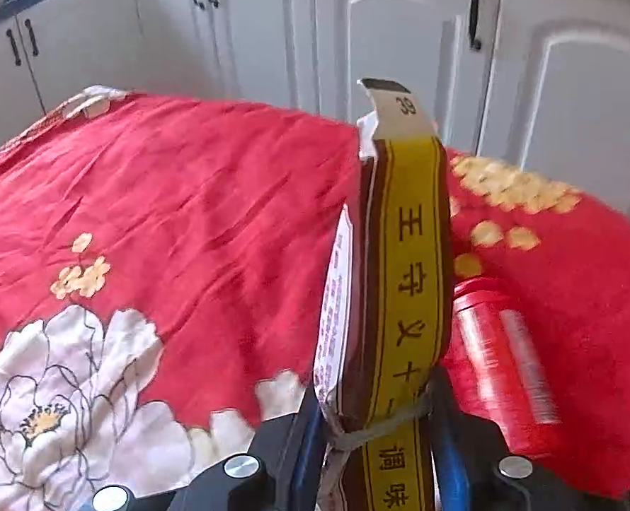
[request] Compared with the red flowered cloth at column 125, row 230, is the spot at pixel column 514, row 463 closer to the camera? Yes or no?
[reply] yes
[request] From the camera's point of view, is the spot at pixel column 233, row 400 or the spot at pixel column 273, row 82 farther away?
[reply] spot at pixel column 273, row 82
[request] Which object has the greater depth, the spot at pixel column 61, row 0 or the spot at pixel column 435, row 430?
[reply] spot at pixel column 61, row 0
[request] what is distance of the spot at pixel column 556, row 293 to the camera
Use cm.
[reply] 20.6
